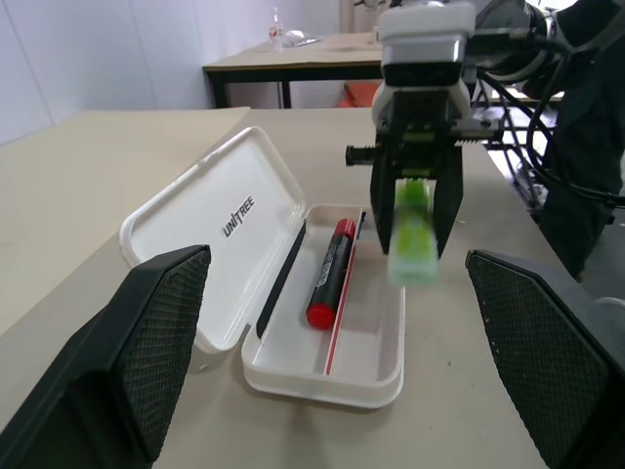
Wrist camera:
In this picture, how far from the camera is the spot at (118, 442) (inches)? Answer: 2.4
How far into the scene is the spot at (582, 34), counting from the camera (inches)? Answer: 12.3
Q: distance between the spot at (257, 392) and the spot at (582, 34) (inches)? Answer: 14.6
